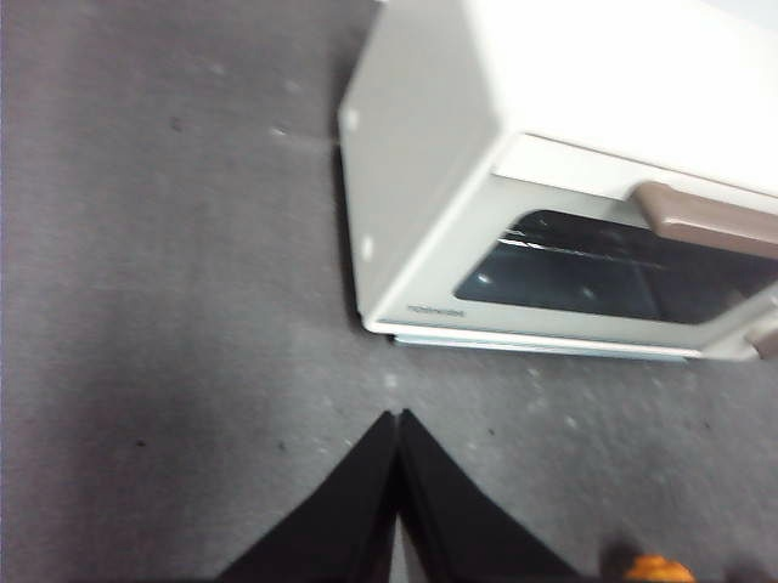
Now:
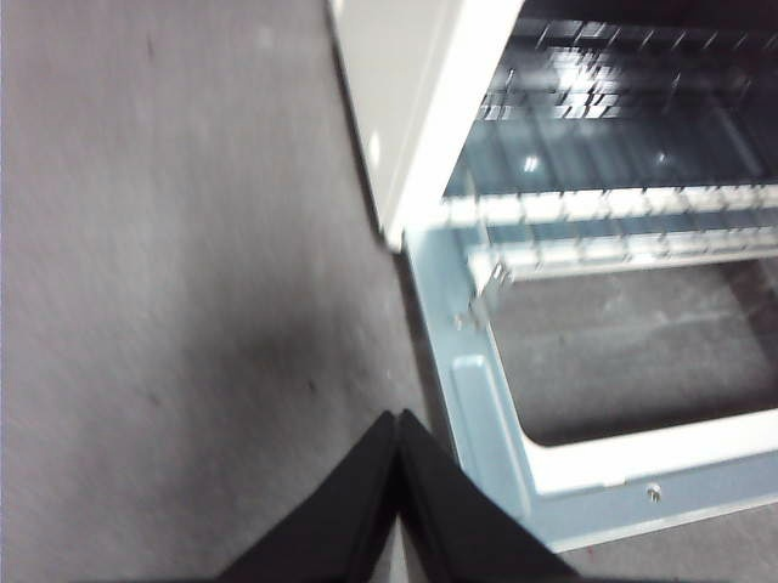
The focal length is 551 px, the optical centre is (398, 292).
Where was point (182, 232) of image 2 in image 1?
[184, 292]
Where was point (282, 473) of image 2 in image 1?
[247, 520]
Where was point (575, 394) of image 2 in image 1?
[498, 479]
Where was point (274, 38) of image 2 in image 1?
[281, 135]
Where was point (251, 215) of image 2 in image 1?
[245, 286]
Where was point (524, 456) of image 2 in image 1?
hidden
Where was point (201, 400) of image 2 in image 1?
[183, 445]
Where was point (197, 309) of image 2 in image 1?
[189, 362]
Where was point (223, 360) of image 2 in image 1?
[206, 411]
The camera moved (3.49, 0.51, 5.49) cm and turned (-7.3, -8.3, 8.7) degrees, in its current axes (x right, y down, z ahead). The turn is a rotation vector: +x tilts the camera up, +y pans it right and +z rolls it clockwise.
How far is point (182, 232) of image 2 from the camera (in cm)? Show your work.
Match in image 1: (184, 292)
Lens distortion: small
Without the rotation = (184, 292) rotated by (7.3, 8.3, -8.7) degrees = (268, 248)
Disparity in x = 268 - 182 = 86 px
Pixels from centre = 268 - 398 = -130 px
Depth = (focal length * move right - pixels from centre * move ahead) / disparity = (551 * 3.49 - (-130) * 5.49) / 86 = (1922.99 - (-713.7)) / 86 = 2636.69 / 86 = 30.7 cm
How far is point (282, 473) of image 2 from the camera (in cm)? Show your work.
Match in image 1: (247, 520)
Lens distortion: small
Without the rotation = (247, 520) rotated by (7.3, 8.3, -8.7) degrees = (363, 450)
Disparity in x = 363 - 282 = 81 px
Pixels from centre = 363 - 398 = -35 px
Depth = (focal length * move right - pixels from centre * move ahead) / disparity = (551 * 3.49 - (-35) * 5.49) / 81 = (1922.99 - (-192.15)) / 81 = 2115.14 / 81 = 26.1 cm
